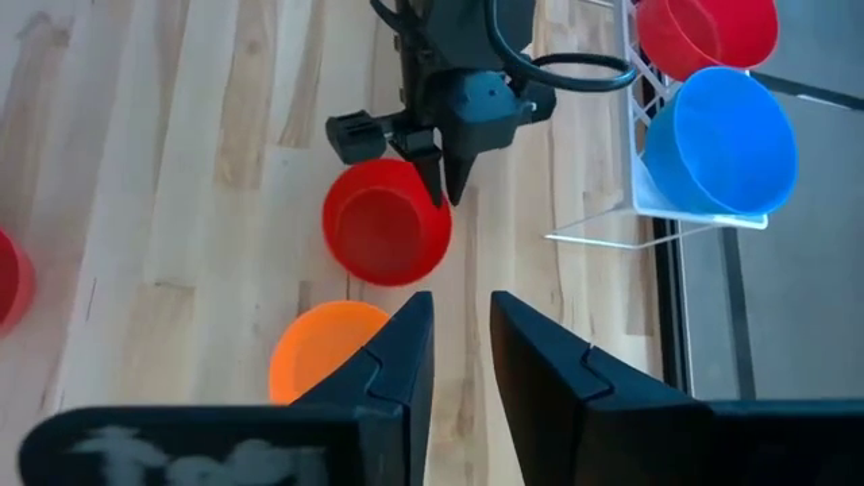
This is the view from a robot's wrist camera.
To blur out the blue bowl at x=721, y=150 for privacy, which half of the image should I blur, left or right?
Right
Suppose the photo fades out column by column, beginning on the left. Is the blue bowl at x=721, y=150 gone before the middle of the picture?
No
